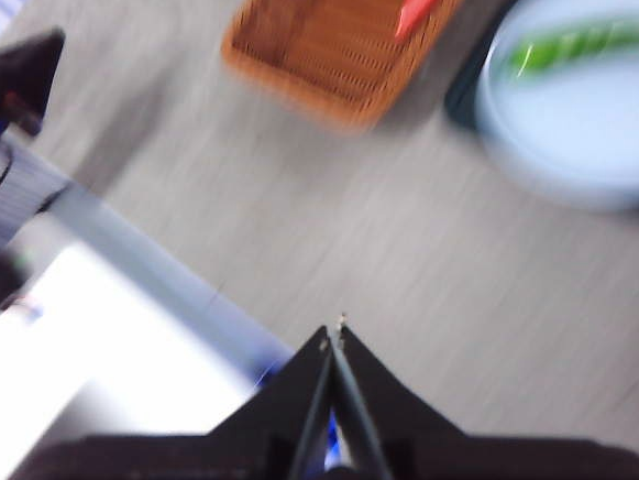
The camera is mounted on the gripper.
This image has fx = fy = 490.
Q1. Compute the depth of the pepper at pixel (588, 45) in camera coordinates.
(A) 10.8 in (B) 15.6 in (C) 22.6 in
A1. (B)

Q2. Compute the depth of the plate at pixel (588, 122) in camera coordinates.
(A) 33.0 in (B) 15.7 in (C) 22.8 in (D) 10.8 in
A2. (B)

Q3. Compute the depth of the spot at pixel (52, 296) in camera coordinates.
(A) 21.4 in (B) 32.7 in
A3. (A)

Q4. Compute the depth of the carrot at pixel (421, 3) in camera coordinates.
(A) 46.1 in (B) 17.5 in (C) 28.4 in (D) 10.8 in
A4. (B)

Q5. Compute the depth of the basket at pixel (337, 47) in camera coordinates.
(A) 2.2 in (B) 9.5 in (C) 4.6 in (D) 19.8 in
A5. (D)

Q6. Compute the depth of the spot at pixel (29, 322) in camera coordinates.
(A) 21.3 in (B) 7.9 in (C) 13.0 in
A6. (A)

